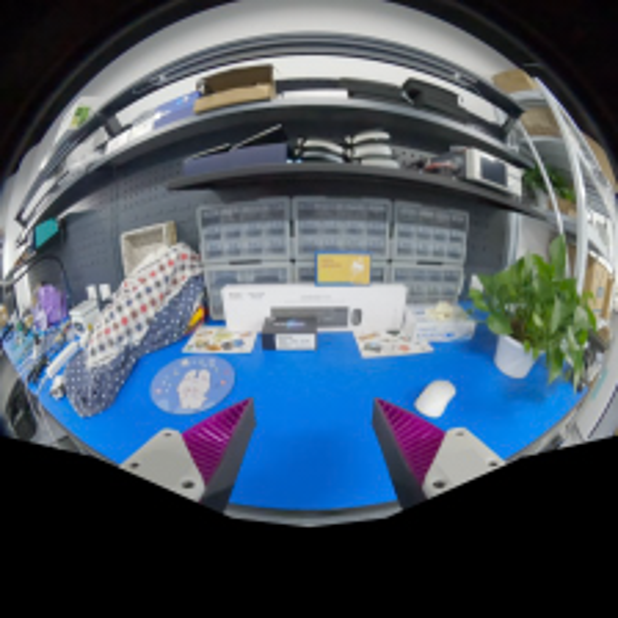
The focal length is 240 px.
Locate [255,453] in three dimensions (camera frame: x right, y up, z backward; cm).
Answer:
(-8.9, -23.8, -33.6)

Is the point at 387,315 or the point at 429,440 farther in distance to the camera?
the point at 387,315

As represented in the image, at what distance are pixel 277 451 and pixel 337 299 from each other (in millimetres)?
432

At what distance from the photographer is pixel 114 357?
48.2 centimetres

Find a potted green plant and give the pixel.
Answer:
(533, 307)

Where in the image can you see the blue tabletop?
[310, 415]

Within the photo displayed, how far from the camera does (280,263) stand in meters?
0.693

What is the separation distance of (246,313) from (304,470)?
474mm

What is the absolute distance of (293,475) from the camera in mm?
300

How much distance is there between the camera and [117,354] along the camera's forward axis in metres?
0.492

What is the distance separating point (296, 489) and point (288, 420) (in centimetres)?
14.5

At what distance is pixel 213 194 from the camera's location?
752 millimetres

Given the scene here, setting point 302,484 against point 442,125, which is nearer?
point 302,484

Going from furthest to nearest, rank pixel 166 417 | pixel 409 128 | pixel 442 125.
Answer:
1. pixel 409 128
2. pixel 442 125
3. pixel 166 417

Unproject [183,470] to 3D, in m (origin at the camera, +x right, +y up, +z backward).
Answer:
(-0.049, -0.063, -0.068)

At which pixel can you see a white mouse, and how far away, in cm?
(434, 401), 39.4 cm

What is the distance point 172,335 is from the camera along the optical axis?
0.626m

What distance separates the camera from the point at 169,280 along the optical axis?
649mm

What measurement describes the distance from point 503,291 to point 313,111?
0.716 m

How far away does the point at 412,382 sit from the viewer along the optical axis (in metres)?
0.488
